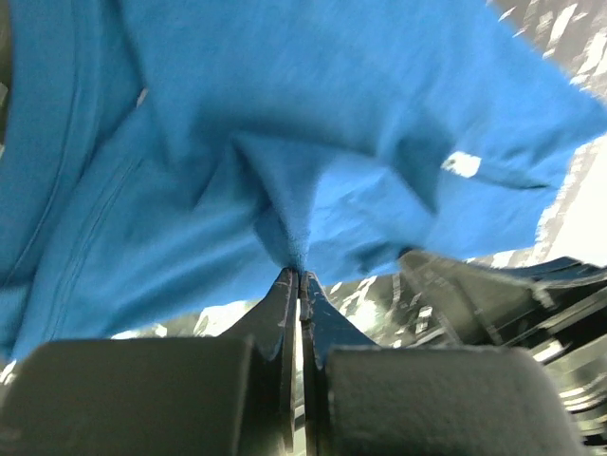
(1) How far off is the spot at x=154, y=315 from whoever took this picture? (in inches) Number only.
Solution: 7.3
(2) For this image, determine the depth of the spot at x=530, y=439. (in inches) Number only.
Solution: 1.1
(3) Estimate depth: the spot at x=486, y=244. (in inches) Number only.
Solution: 17.8
(4) Estimate depth: the spot at x=159, y=134. (in inches) Number only.
Solution: 5.9
(5) How much farther off is the spot at x=394, y=155 than the spot at x=291, y=325? (in inches) Number only.
Solution: 6.8
